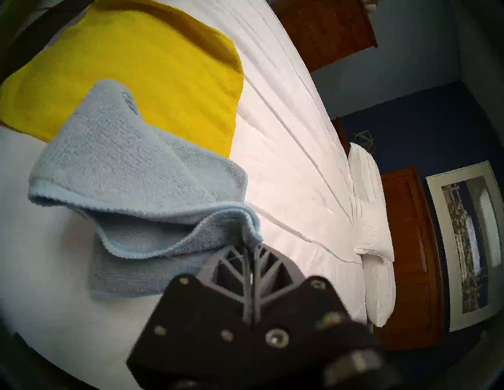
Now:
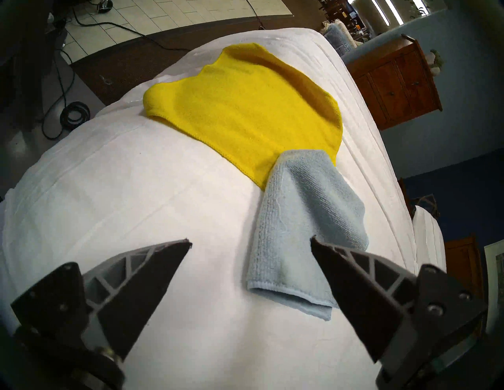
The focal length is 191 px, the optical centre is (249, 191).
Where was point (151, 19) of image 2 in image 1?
out of view
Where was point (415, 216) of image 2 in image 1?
[350, 152]
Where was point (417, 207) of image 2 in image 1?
[351, 144]
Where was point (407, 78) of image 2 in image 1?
[340, 15]
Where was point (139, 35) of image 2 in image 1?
[47, 9]
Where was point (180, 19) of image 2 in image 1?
out of view
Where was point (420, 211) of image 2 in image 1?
[354, 148]
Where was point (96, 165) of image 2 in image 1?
out of view
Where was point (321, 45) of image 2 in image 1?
out of view
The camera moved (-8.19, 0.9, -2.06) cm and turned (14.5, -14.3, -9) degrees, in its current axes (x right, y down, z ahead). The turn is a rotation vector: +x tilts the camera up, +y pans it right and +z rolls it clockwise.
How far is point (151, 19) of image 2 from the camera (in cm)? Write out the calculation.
In image 1: out of view, so can't triangulate
Estimated depth: about 103.6 cm
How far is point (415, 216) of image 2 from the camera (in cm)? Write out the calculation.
In image 1: (350, 152)
Lens distortion: too large to triangulate
Estimated depth: about 121.2 cm
